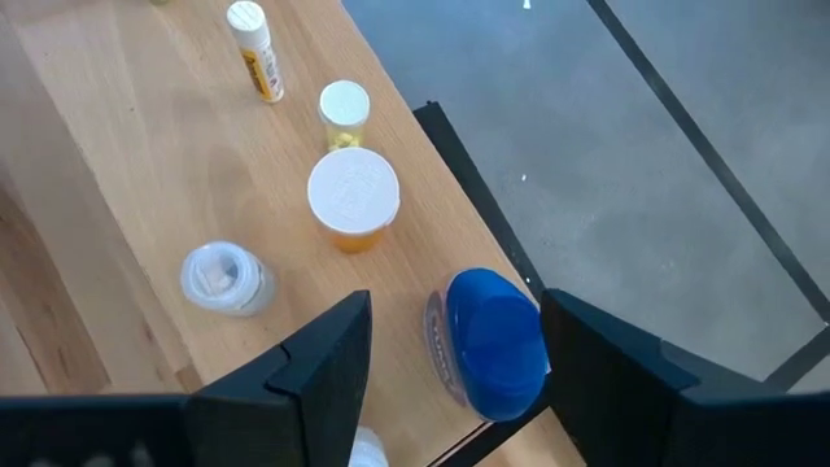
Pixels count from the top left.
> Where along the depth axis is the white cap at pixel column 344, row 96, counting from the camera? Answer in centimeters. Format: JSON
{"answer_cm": 22.3}
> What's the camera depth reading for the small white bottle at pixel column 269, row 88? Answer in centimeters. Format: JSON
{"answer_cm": 26.5}
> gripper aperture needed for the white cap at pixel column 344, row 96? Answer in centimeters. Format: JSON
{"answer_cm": 2.6}
